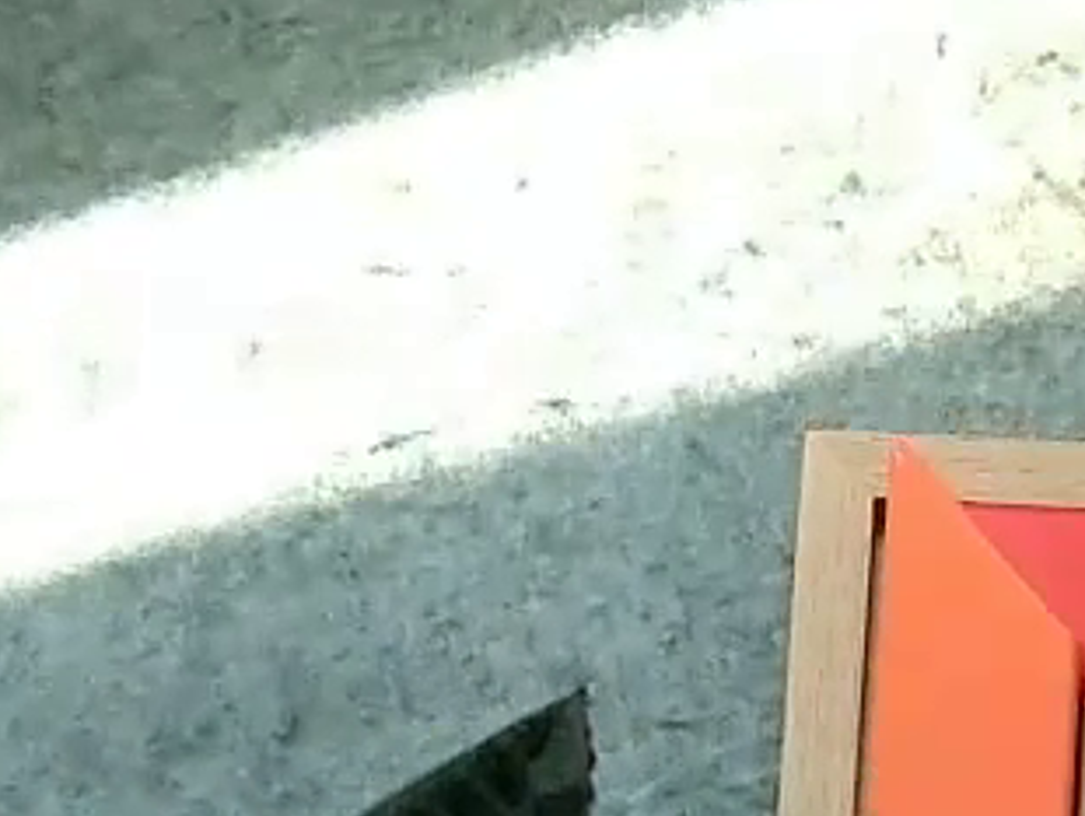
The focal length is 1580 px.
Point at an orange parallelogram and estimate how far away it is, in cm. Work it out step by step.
Location: (971, 730)
Endpoints: (868, 732), (1074, 741)
Apparent span = √((1074 − 868)² + (741 − 732)²) = 206 px
Physical span ≈ 2.6 cm
Distance from the camera = focal length × physical span / apparent span = 1580 × 2.6 / 206 = 19.9 cm
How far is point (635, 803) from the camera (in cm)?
21.8
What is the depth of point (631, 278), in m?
0.24
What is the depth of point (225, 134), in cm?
25.4
